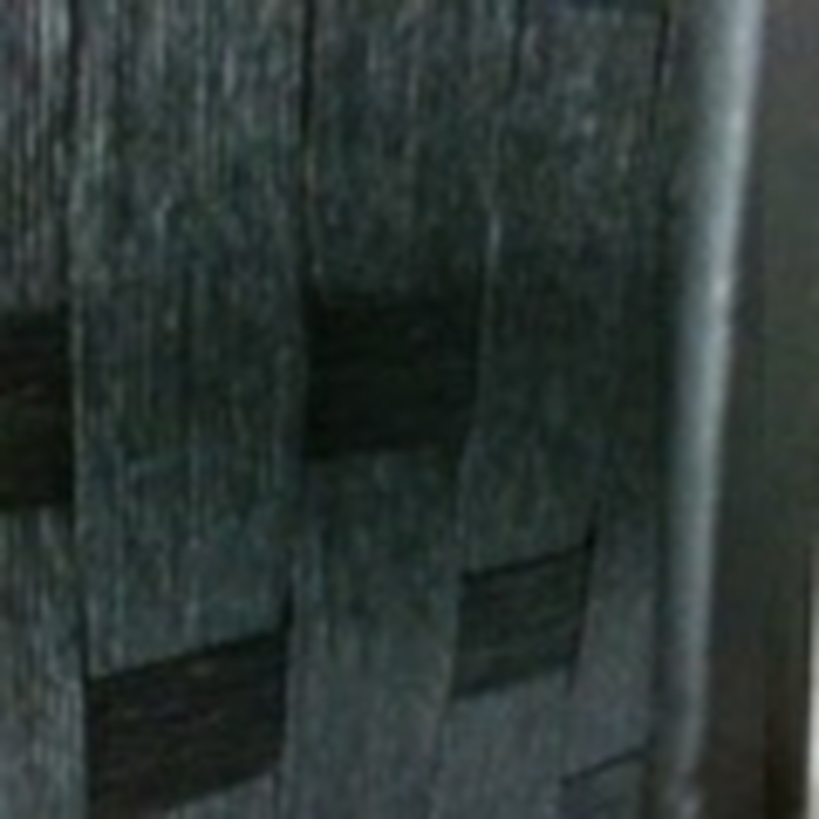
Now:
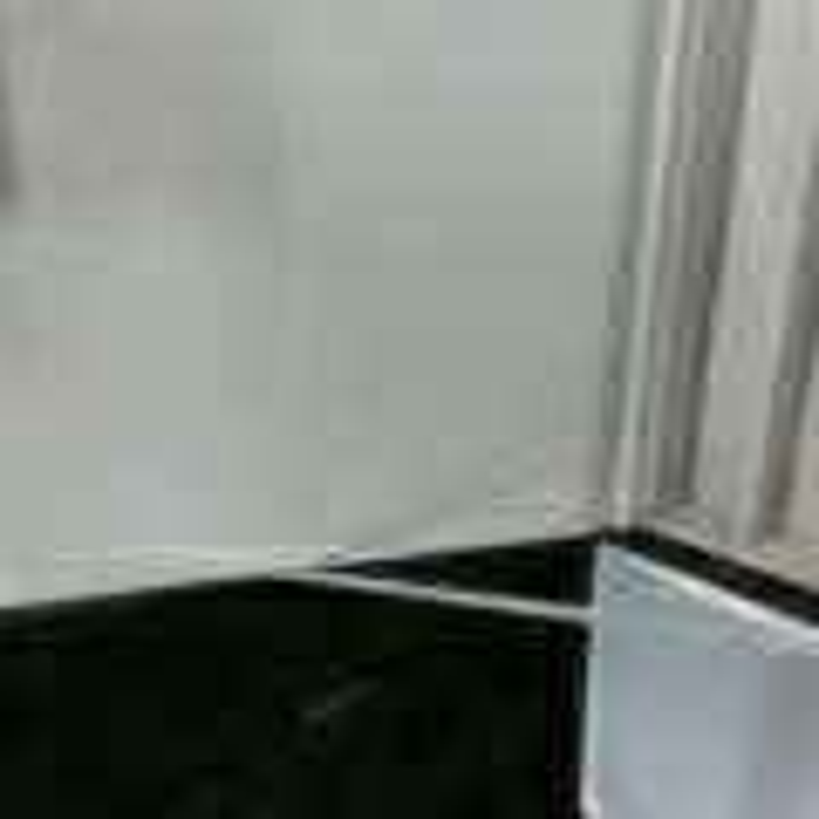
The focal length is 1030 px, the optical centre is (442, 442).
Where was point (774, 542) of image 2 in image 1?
out of view
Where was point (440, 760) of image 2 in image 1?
out of view
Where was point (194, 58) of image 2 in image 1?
out of view
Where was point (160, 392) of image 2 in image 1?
out of view
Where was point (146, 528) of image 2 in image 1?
out of view
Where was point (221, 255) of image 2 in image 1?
out of view
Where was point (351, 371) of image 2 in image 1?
out of view
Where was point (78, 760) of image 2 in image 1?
out of view
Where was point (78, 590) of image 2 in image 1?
out of view
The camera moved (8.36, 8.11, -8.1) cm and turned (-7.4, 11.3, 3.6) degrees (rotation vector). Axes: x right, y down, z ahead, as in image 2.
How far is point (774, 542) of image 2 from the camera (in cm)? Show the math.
Match in image 1: out of view, so can't triangulate
Depth by eye ≈ 29.3 cm
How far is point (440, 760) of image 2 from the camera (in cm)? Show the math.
Match in image 1: out of view, so can't triangulate
Depth by eye ≈ 54.6 cm
